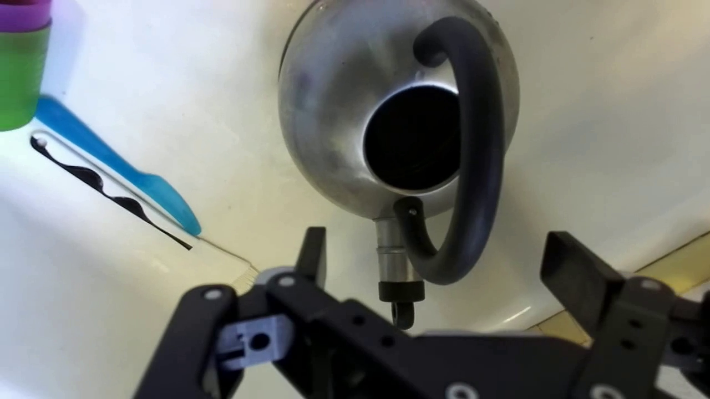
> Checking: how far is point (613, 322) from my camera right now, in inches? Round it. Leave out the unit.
4
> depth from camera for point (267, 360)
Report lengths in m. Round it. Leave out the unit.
0.12
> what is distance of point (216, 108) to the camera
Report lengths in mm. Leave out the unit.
360
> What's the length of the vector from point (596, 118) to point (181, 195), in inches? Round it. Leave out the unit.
16
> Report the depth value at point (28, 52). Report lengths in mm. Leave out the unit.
272
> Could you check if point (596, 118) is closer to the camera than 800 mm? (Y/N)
Y
